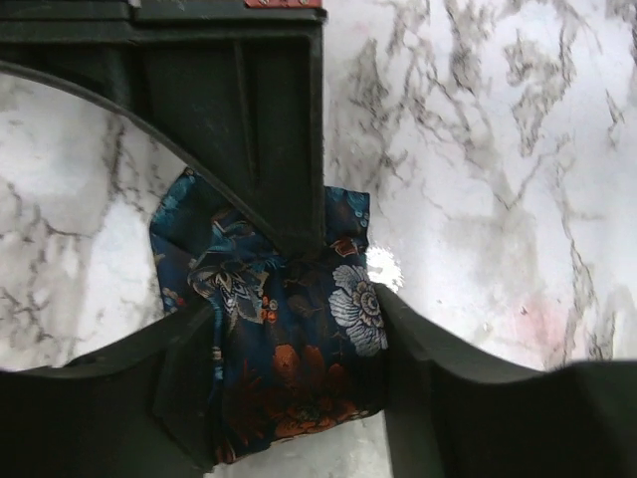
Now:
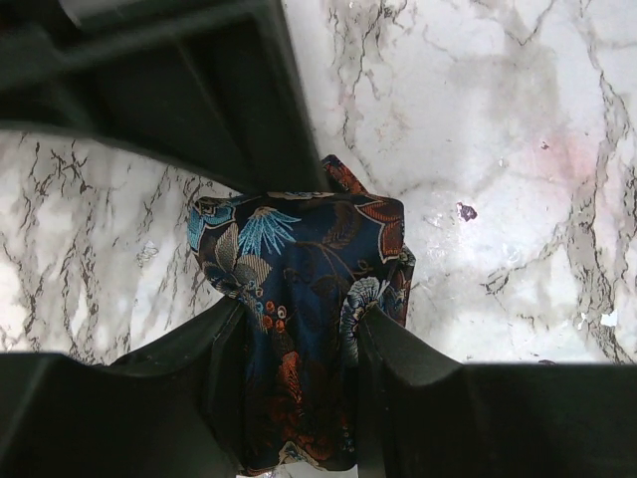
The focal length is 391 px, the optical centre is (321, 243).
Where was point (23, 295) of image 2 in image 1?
out of view
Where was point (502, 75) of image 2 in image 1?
[490, 237]
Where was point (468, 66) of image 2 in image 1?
[460, 225]
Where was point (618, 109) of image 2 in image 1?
[585, 278]
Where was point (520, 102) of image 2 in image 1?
[504, 265]
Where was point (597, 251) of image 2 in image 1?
hidden
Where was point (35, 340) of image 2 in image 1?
out of view
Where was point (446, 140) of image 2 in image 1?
[437, 302]
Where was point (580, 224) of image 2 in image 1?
hidden
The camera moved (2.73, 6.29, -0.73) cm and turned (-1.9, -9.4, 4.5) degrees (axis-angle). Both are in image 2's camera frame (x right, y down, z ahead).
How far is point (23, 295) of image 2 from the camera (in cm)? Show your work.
Same point in image 1: out of view, so can't triangulate
Depth ≈ 16.6 cm
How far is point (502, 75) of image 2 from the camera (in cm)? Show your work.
Same point in image 1: (490, 237)
Lens distortion: small
With the camera's turn undone = (490, 237) rotated by (1.9, 9.4, -4.5) degrees = (571, 206)
Shift in y = 206 − 75 = 131 px
Pixels from centre = 206 − 243 = -37 px
Depth = (focal length × move down − pixels from centre × move ahead) ÷ shift = (391 × 6.29 − (-37) × (-0.73)) ÷ 131 = (2459.39 − 27.01) ÷ 131 = 2432.38 ÷ 131 = 18.6 cm
